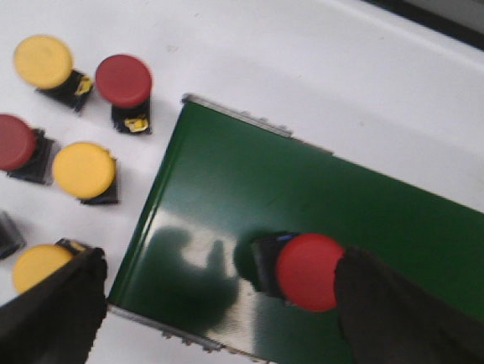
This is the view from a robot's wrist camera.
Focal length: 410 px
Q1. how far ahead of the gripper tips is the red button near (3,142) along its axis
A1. Approximately 160 mm.

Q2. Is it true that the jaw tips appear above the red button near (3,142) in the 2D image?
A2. No.

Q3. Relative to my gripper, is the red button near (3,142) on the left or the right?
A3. The red button near (3,142)? left.

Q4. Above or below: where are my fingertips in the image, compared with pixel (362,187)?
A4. The fingertips appear below pixel (362,187) in the image.

